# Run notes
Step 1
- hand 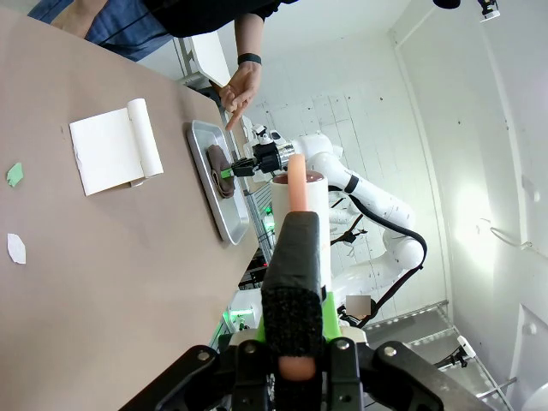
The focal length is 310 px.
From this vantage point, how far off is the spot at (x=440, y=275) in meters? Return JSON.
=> {"value_m": 3.87}
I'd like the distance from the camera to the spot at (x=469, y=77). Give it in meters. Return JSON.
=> {"value_m": 2.08}
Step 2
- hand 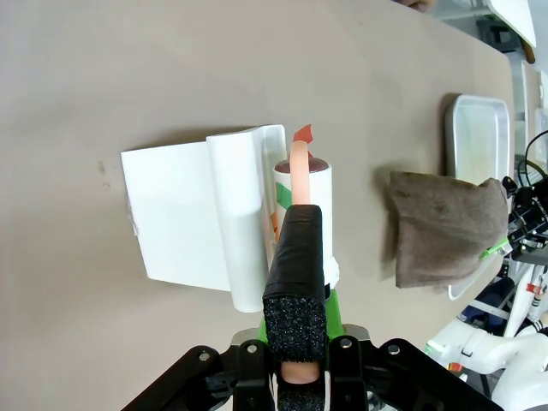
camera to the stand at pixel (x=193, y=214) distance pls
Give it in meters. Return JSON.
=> {"value_m": 0.20}
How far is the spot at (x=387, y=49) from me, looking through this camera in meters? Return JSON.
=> {"value_m": 0.33}
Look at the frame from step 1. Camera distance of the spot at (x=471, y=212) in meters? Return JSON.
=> {"value_m": 2.79}
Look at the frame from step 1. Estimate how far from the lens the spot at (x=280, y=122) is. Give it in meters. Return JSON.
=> {"value_m": 3.74}
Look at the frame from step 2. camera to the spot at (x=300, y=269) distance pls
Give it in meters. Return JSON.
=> {"value_m": 0.10}
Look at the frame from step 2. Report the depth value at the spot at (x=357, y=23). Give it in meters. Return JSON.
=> {"value_m": 0.30}
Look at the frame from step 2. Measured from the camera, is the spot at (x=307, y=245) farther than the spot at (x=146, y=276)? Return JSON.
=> {"value": false}
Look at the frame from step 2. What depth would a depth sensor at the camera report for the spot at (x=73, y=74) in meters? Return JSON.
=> {"value_m": 0.18}
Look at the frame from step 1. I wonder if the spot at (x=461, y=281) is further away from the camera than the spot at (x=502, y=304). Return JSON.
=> {"value": true}
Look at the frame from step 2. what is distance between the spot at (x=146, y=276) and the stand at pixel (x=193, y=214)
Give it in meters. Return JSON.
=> {"value_m": 0.08}
